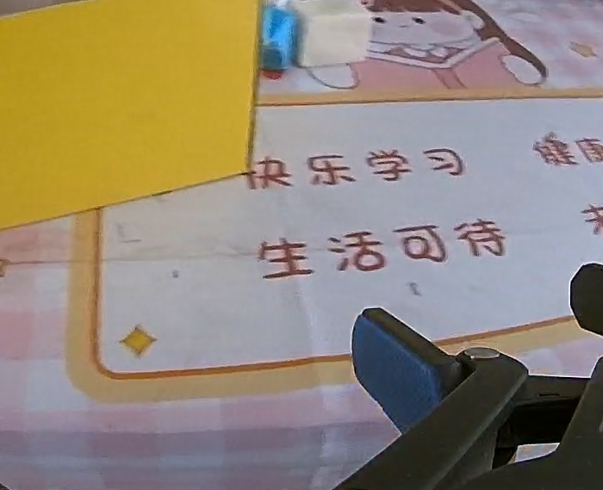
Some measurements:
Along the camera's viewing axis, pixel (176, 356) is 26.5 centimeters out.
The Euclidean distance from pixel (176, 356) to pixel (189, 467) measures 5.2 centimeters.
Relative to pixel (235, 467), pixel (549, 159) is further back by 16.3 centimeters.
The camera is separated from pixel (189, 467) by 23.1 centimeters.
